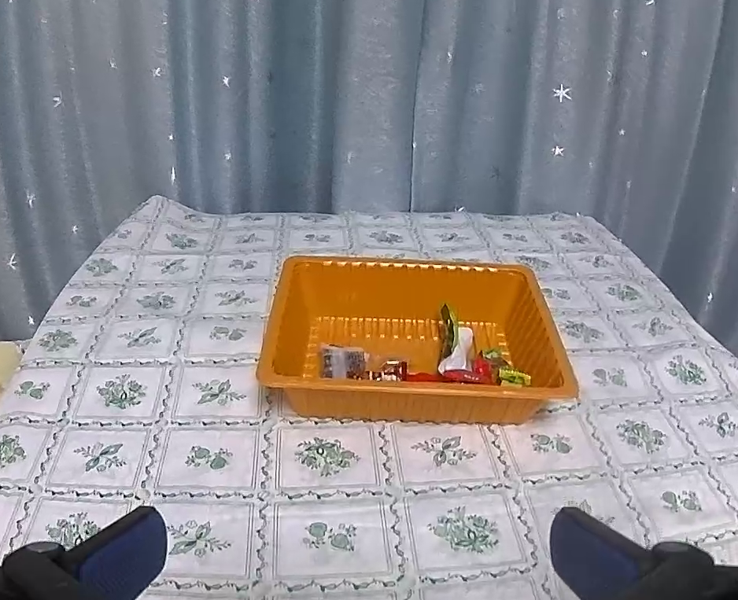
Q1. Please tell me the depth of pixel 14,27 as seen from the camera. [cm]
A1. Around 74.9 cm.

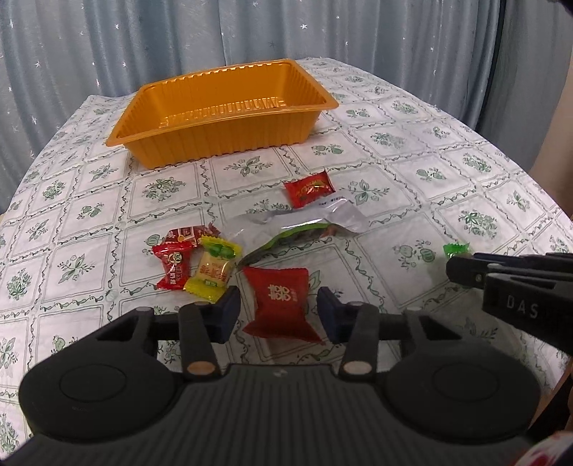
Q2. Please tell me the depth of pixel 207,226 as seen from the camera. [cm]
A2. Around 22.4 cm.

